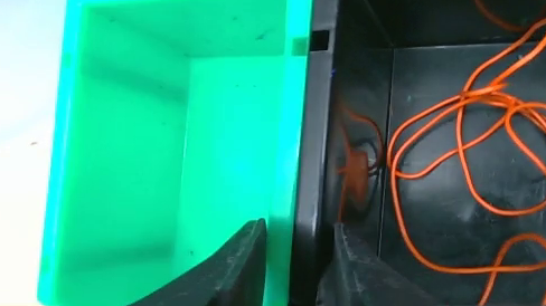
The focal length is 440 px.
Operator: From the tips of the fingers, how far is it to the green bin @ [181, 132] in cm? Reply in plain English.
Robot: From the fingertips, the distance to the green bin @ [181, 132] comes to 13.3 cm.
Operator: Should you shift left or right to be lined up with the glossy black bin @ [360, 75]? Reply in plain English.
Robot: Relative to my fingers, the glossy black bin @ [360, 75] is on my right.
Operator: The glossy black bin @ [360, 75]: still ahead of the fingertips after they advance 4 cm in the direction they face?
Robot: Yes.
